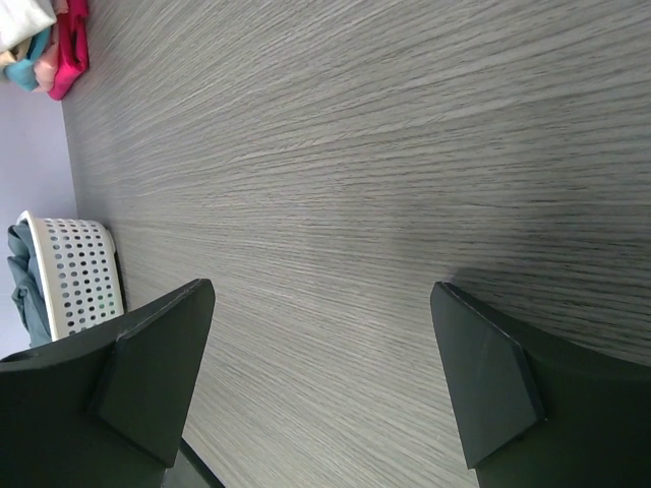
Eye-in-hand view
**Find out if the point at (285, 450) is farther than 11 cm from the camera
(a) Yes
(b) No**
a

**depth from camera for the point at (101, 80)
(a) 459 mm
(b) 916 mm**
a

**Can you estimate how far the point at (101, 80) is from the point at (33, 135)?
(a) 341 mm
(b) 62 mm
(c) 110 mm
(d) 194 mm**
a

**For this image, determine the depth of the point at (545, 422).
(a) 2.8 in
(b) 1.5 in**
a

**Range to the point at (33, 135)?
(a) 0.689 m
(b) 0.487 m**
a

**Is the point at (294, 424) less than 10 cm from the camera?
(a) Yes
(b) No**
b

